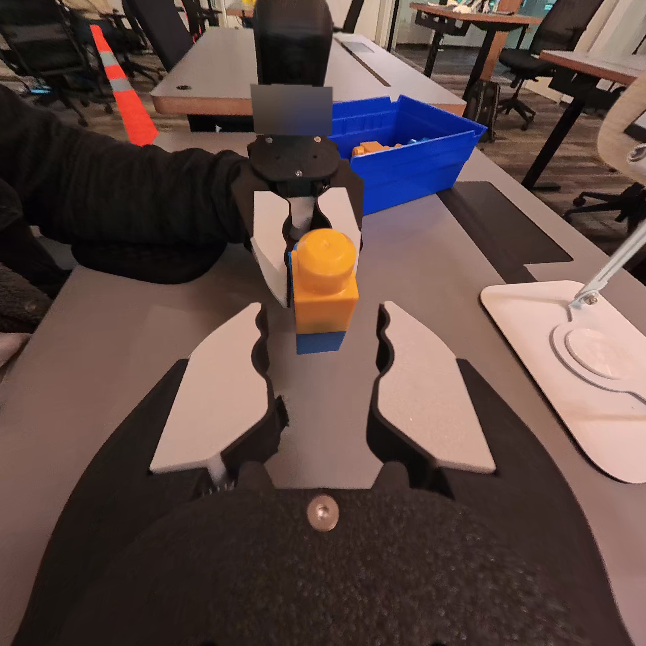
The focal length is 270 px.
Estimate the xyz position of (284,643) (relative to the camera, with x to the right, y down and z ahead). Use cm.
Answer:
(-0.5, 4.3, 3.6)

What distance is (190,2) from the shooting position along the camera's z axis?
9.611 feet

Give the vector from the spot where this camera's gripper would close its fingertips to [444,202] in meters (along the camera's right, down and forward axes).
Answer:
(0.222, -0.210, 0.349)

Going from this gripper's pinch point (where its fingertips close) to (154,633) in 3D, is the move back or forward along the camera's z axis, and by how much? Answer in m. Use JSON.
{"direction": "back", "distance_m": 0.107}

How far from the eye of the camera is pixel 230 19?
359.7 cm

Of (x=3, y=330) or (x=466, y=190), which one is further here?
(x=466, y=190)

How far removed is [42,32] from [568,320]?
3.822 meters

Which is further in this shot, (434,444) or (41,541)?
(41,541)

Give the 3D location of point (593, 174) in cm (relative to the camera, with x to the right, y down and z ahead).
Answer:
(239.4, -131.7, 239.7)

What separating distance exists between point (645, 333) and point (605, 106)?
1855 mm

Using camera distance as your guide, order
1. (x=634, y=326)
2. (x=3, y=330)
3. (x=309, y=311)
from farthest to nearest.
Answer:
(x=634, y=326), (x=3, y=330), (x=309, y=311)

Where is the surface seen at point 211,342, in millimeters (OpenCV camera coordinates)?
(-40, 7, 99)

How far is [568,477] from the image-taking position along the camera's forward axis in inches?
8.73

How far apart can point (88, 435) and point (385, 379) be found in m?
0.265

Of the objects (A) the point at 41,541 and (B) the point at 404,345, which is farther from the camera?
(A) the point at 41,541

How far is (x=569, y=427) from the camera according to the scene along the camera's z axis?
243 millimetres

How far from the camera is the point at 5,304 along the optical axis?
0.256 metres

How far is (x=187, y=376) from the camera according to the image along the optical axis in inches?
3.30

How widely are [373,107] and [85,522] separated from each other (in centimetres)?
68.2

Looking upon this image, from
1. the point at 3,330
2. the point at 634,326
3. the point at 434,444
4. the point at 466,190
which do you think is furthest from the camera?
the point at 466,190

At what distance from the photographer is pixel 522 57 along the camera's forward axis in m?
2.781

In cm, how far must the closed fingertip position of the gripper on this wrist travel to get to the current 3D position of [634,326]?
42.1

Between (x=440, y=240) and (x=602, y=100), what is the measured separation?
1851 mm

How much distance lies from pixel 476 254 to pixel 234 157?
35.0cm

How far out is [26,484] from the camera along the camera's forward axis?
0.657ft

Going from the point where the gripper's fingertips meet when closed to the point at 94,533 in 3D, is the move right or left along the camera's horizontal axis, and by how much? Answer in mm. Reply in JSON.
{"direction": "left", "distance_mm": 42}

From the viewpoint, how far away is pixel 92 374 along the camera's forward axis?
255 mm
